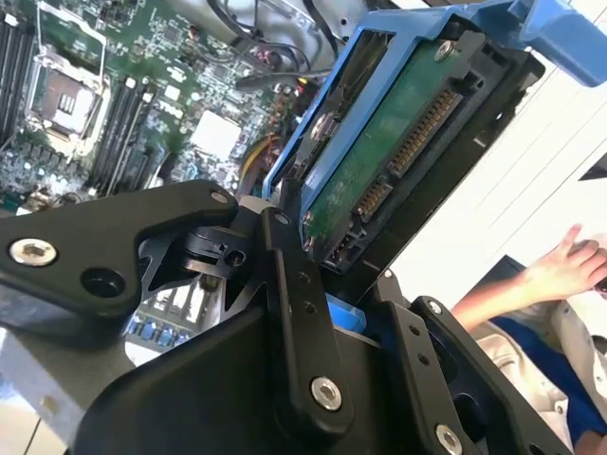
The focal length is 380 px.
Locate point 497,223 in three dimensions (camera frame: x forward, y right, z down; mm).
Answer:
(576, 301, -4)

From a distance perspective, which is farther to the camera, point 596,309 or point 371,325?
point 596,309

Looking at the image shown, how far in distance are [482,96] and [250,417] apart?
88 mm

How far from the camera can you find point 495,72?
0.294 feet

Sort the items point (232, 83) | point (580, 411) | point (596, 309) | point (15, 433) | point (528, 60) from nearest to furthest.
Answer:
point (528, 60) → point (232, 83) → point (15, 433) → point (580, 411) → point (596, 309)

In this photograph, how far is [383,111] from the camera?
0.378ft

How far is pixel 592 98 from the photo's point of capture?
46.7 cm

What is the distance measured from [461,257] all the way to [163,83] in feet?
1.619

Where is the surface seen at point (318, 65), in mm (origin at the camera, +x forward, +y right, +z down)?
(418, 18, -179)

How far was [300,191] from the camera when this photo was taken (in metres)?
0.143

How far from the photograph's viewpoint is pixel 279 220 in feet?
0.378

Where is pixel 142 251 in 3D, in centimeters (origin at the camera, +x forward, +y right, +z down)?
(9.1, -3.9, 0.6)

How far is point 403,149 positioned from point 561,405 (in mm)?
1015

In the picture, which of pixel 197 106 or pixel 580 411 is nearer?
pixel 197 106

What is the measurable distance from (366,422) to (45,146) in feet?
1.650

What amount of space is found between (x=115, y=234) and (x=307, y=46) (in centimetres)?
39.2

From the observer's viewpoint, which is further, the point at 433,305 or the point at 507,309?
the point at 507,309

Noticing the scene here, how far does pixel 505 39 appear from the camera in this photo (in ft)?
0.295

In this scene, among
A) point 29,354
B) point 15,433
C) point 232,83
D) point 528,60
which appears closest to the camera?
point 29,354

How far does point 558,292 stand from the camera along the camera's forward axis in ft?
2.570

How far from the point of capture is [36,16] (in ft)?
1.237

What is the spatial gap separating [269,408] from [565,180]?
2.023 ft

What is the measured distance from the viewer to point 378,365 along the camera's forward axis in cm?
9.1
